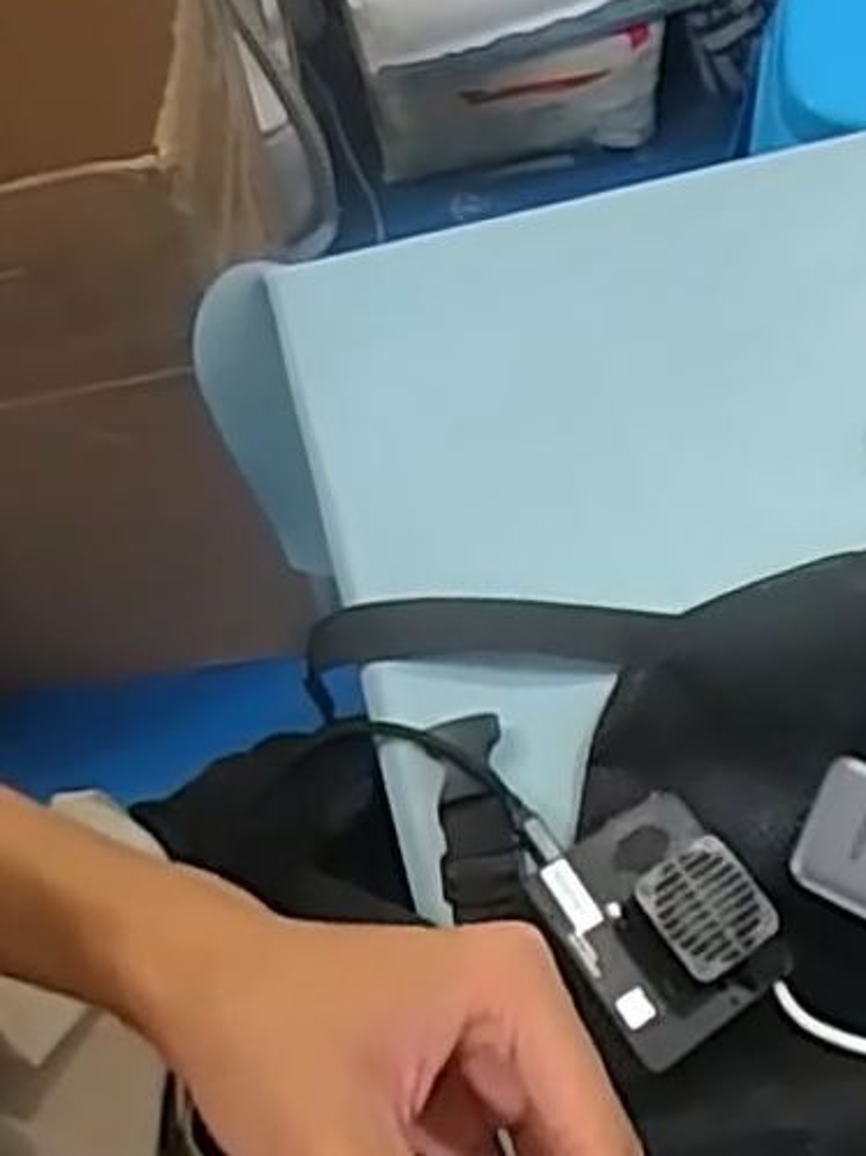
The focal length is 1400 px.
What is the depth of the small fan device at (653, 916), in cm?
48.9
